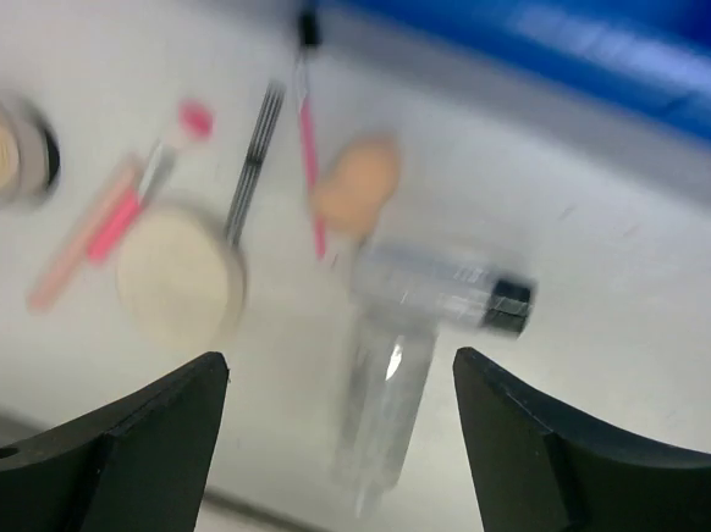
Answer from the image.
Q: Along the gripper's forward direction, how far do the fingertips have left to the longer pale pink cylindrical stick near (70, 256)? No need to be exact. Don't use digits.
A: fourteen centimetres
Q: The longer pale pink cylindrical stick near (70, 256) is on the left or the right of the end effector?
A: left
